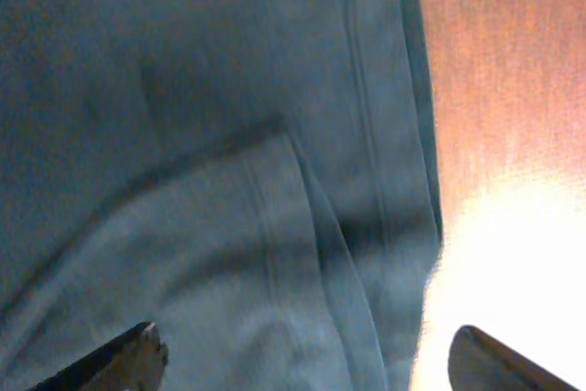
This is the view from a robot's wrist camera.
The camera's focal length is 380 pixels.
| the garment near (187, 162) from fingertips, gripper axes | left: 59 millimeters / up: 12 millimeters / forward: 107 millimeters |
